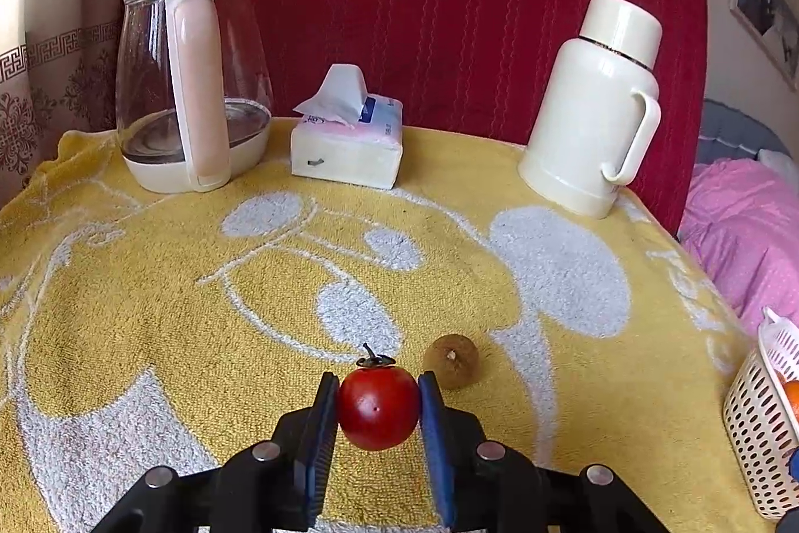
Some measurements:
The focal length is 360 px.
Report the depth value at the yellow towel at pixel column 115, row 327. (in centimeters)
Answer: Maybe 16.0 centimeters.
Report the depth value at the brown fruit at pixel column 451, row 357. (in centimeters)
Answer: Maybe 16.1 centimeters.
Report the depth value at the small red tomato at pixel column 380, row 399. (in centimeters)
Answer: Maybe 10.6 centimeters.
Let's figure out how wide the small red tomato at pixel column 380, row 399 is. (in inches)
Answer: Maybe 1.1 inches.
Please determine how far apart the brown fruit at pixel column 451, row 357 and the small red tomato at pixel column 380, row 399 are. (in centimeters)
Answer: Estimated: 6.4 centimeters.
